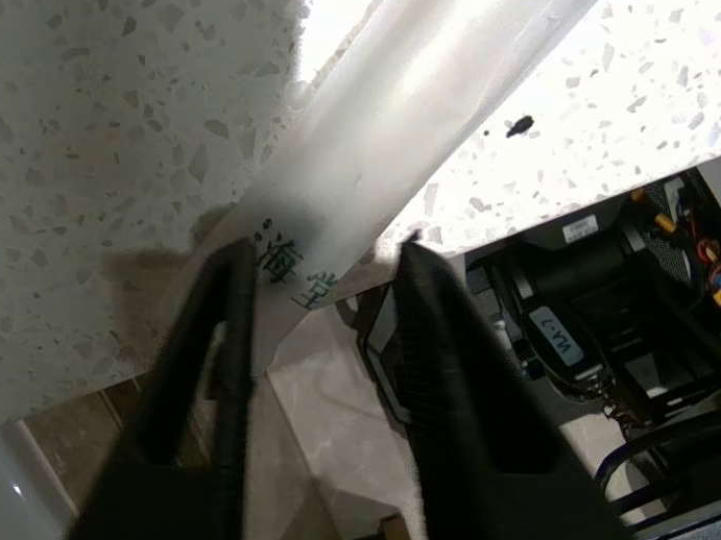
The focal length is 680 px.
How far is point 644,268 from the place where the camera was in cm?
89.7

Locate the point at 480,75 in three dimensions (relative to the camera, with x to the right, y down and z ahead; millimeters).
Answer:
(23, -39, 142)

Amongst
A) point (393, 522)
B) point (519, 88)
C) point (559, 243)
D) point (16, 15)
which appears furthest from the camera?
point (393, 522)

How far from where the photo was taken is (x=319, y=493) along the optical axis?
4.131 feet

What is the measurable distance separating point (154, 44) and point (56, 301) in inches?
2.56

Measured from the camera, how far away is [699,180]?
0.861 metres

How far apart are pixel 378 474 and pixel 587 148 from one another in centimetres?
116.0

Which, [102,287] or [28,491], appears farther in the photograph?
[28,491]

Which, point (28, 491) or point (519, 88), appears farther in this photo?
point (28, 491)

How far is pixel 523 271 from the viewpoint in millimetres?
877

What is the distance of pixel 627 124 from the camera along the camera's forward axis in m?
0.164

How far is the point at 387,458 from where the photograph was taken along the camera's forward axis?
1.244 metres

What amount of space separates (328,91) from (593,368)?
25.3 centimetres

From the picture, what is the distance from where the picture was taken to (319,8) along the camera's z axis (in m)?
0.143

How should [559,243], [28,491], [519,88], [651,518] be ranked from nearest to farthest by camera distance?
[519,88]
[651,518]
[28,491]
[559,243]

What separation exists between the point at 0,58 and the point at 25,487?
40.4 cm

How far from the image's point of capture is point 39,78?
138 mm

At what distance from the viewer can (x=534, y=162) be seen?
164 millimetres

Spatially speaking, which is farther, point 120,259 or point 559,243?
point 559,243

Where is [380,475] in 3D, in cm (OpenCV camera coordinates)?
(3.3, 38.1, 125.3)

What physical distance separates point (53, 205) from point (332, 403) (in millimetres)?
1099

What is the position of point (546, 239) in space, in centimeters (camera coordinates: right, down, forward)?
(21.7, -3.6, 84.6)

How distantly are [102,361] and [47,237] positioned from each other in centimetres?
3.4
